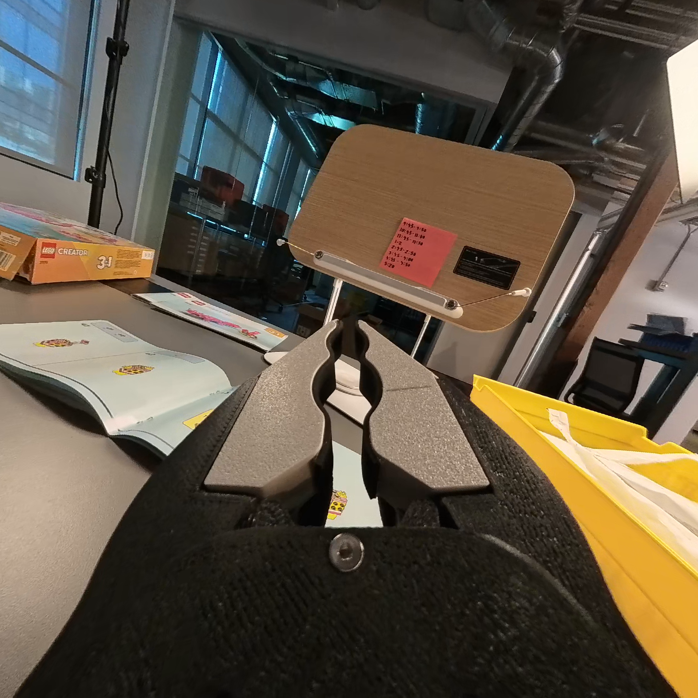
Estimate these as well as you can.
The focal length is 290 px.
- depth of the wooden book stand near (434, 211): 396 millimetres
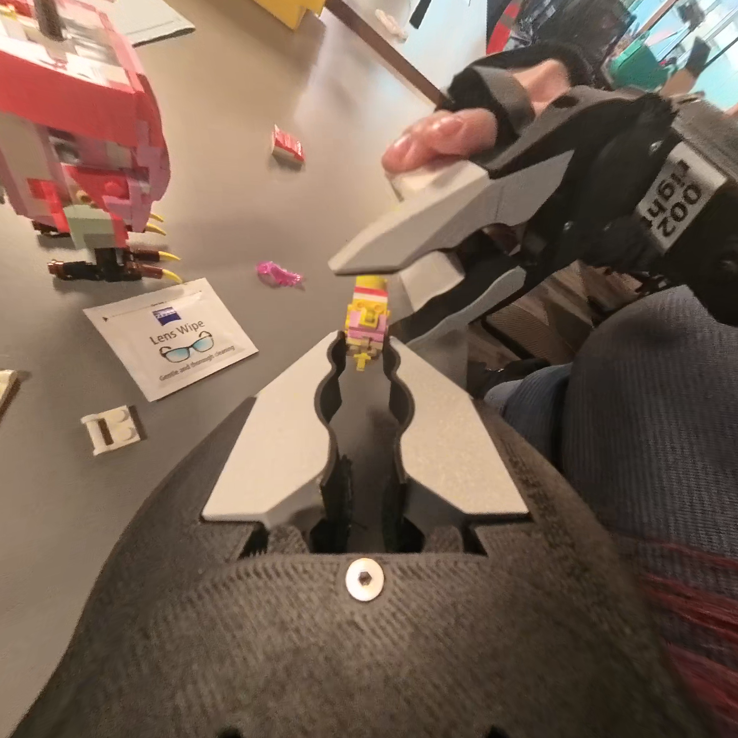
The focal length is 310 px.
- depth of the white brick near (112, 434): 122 millimetres
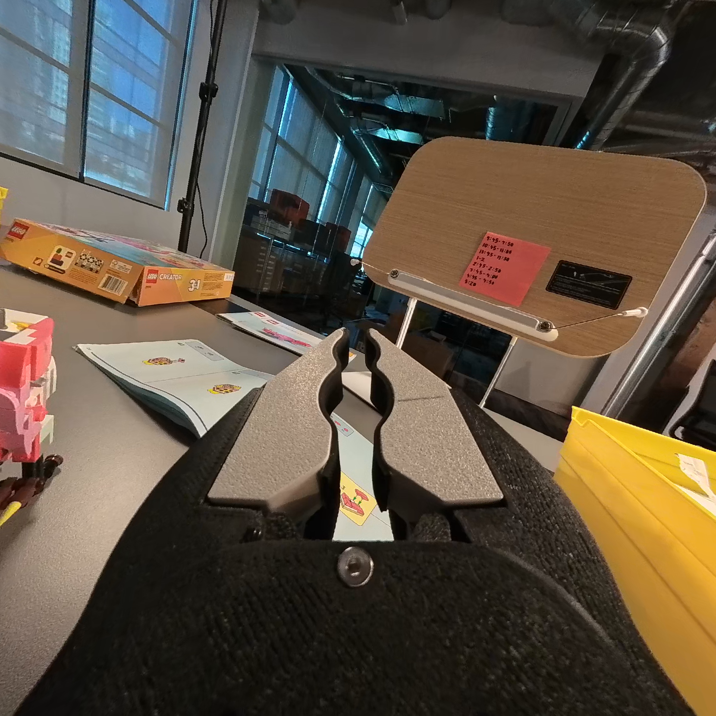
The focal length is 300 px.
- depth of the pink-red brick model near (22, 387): 119 millimetres
